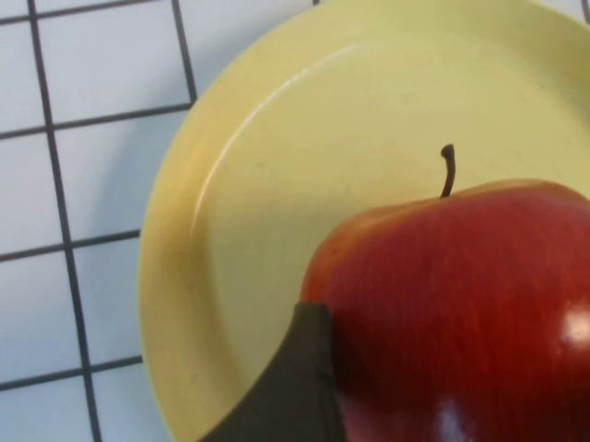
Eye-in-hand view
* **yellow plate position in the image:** (277, 184)
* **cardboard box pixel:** No cardboard box visible.
